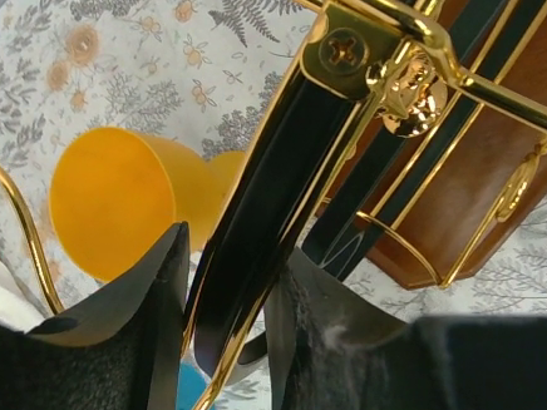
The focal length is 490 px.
point column 5, row 112 vs point column 535, row 114 depth delta - 15.3 inches
true distance point column 5, row 112 to point column 202, row 304 - 18.5 inches
straight-line distance point column 535, row 114 to point column 58, row 321 - 4.0 inches
depth separation point column 58, row 321 to point column 177, row 38 - 13.5 inches
farther from camera (point column 202, row 304 vs point column 138, row 196) - point column 138, row 196
camera range to point column 434, row 251 - 13.5 inches
distance from point column 177, row 38 to point column 434, row 251 - 10.8 inches
